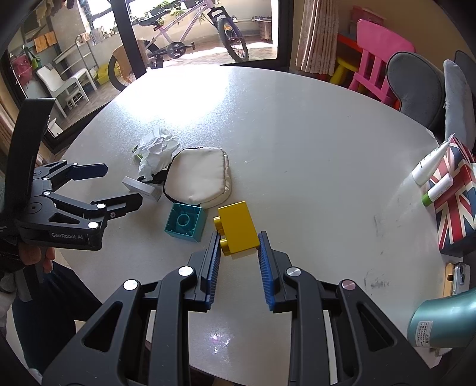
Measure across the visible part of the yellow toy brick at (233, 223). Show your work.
Physical size ≈ 3.1 cm
Endpoints: (228, 205), (242, 251)
Size in pixels = √((242 − 228)² + (251 − 205)²) = 48 px
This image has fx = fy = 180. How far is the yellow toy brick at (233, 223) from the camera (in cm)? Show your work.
Depth = focal length × physical size ÷ size in pixels = 180 × 3.1 ÷ 48 = 11.6 cm
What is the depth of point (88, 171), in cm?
17.7
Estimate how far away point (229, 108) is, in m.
0.287
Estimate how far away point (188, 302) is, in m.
0.066
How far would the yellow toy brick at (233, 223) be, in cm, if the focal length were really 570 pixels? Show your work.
Depth = focal length × physical size ÷ size in pixels = 570 × 3.1 ÷ 48 = 36.8 cm
